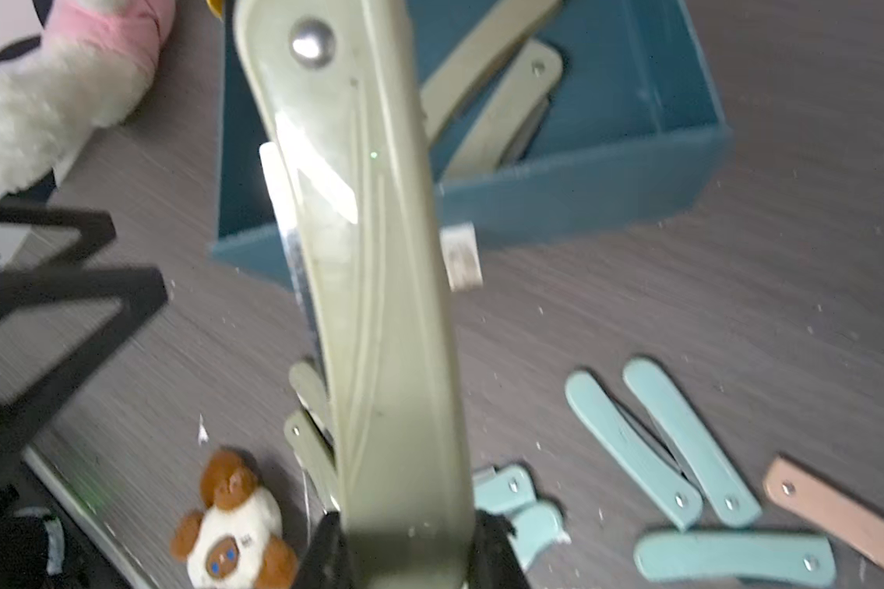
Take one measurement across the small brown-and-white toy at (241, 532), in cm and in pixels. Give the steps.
True span: about 7.5 cm
Opposite edges: (184, 562), (279, 514)
Span in pixels = sqrt((279 - 184)^2 + (562 - 514)^2) = 106 px
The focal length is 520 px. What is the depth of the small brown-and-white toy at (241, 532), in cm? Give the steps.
Distance from the camera = focal length * true span / span in pixels = 520 * 7.5 / 106 = 36.8 cm
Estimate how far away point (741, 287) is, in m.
0.332
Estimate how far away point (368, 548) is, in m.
0.087
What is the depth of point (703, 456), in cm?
30.6
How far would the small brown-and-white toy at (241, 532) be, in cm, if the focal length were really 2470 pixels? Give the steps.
Distance from the camera = focal length * true span / span in pixels = 2470 * 7.5 / 106 = 174.8 cm
